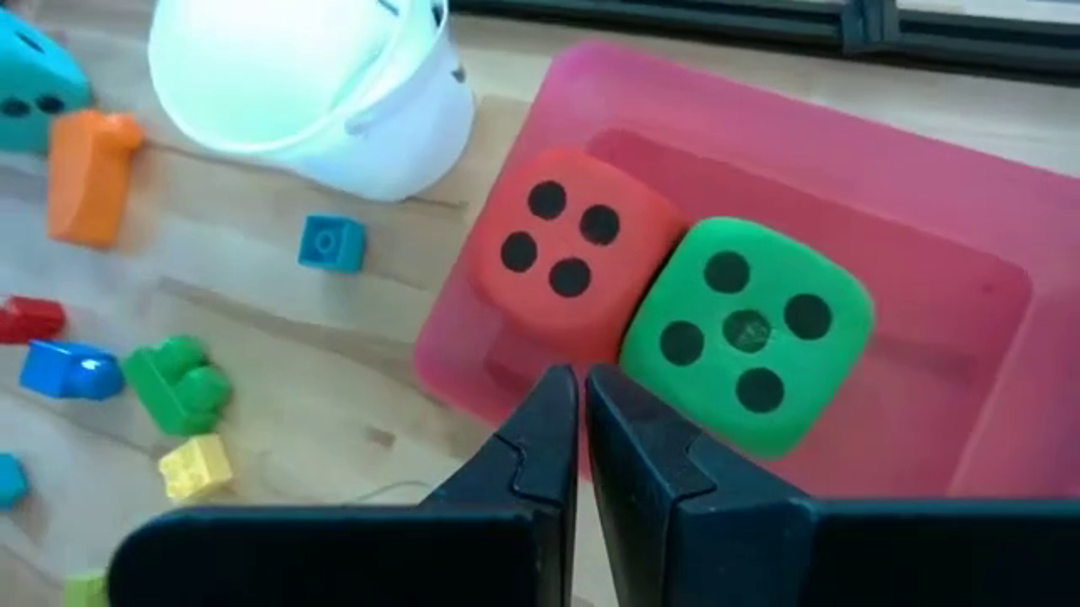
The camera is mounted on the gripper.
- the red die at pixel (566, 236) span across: 3.1 inches.
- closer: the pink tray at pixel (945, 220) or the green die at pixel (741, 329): The green die.
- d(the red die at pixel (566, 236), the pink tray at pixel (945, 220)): 7.4 inches.
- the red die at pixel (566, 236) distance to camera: 9.2 inches.
